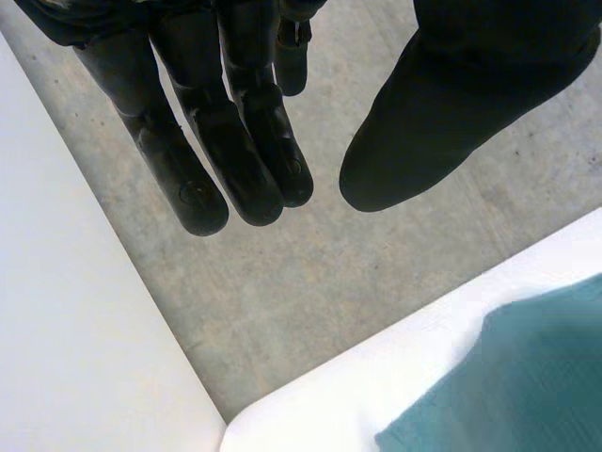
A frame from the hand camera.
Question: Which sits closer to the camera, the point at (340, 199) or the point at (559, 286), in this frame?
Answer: The point at (559, 286).

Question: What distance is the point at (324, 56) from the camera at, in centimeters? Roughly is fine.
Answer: 62 cm.

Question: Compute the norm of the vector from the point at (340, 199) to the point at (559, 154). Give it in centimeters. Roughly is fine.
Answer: 39 cm.

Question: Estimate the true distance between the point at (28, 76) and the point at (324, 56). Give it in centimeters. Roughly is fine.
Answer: 50 cm.

